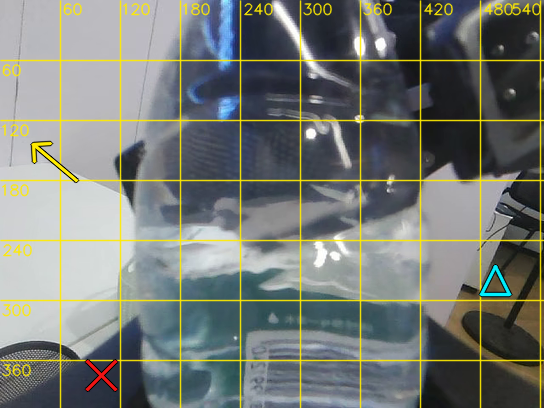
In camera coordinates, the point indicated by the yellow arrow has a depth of 1.044 m.
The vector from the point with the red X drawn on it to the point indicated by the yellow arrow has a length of 1.135 m.
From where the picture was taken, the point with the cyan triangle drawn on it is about 3.011 m away.
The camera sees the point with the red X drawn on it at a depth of 0.070 m.
